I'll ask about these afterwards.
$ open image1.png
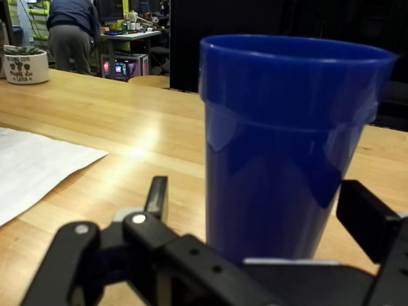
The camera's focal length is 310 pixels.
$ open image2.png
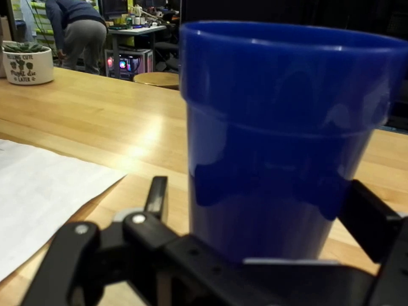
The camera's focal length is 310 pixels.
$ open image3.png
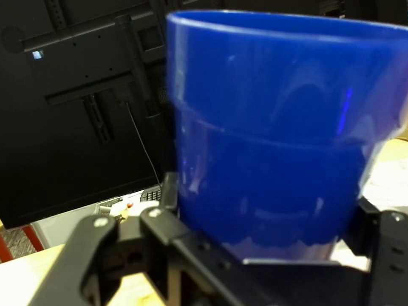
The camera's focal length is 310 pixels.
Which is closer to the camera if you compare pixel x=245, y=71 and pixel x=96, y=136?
pixel x=245, y=71
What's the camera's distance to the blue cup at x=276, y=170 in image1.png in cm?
12.6cm
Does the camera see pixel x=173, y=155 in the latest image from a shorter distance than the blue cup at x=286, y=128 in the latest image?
no
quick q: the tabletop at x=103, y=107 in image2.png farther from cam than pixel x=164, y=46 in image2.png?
no
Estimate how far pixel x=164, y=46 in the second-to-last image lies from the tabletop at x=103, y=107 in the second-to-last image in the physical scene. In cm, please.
435.2cm
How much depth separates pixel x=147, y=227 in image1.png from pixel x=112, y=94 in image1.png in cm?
48.9cm
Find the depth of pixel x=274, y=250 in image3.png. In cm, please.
11.9cm
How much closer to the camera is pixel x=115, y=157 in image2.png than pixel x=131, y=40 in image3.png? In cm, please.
54.7cm
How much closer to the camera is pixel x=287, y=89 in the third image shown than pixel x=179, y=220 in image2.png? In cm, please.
17.3cm
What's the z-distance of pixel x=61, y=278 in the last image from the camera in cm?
8.3cm
